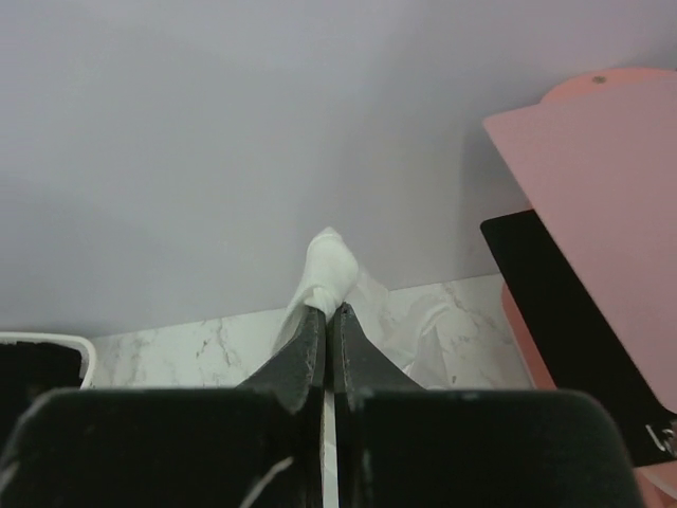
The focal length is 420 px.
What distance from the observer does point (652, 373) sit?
0.241 m

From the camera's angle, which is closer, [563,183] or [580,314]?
[563,183]

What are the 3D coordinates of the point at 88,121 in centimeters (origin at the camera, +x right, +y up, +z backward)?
(-27.0, 14.5, -44.5)

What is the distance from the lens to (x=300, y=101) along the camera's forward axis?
17.47 inches

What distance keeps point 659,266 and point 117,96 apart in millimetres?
502

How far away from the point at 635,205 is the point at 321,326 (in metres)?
0.314

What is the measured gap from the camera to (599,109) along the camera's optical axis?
0.393 metres

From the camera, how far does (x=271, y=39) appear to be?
1.282 feet

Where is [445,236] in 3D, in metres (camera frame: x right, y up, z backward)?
(0.170, 0.029, -0.642)

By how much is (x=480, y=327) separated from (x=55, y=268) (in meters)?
0.678

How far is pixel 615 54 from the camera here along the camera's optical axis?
424 millimetres

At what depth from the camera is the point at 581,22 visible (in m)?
0.396

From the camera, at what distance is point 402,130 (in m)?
0.482

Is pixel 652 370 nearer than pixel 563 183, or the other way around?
pixel 652 370

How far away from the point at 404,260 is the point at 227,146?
0.339 meters

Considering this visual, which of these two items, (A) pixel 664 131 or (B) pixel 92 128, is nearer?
(A) pixel 664 131

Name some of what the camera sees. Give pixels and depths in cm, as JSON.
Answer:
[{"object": "white cloth", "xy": [331, 267], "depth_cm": 16.0}, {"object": "black clipboard", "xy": [561, 307], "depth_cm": 45.2}]

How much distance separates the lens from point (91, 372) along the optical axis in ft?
2.171
